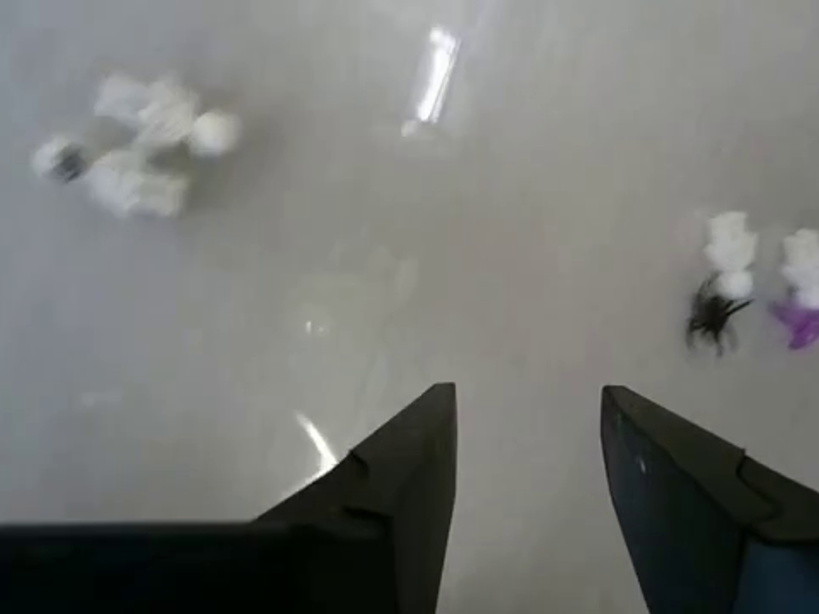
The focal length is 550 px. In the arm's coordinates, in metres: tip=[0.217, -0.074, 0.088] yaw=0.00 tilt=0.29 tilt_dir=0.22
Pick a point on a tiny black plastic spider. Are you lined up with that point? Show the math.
Tiny black plastic spider: at (712, 307)
Spot straight below the gripper: (435, 293)
Gap right in the image ≈ 0.116 m
Gap up in the image ≈ -0.014 m
Image right, in the arm's axes = (cos(yaw), sin(yaw)) = (cos(0.00), sin(0.00)) = (1.000, 0.000)
Image up, in the arm's axes = (-sin(yaw), cos(yaw)) = (0.000, 1.000)
Move = gap right × image right + gap up × image up = 0.116 × (1.000, 0.000) + (-0.014) × (0.000, 1.000) = (0.116, -0.014) m
Target = tip + move = (0.217, -0.074) + (0.116, -0.014) = (0.333, -0.088) m
Distance to move = √(0.116² + (-0.014)²) = 0.117 m
Lined up (within 0.02 m)? 0.117 ≥ 0.02, so no
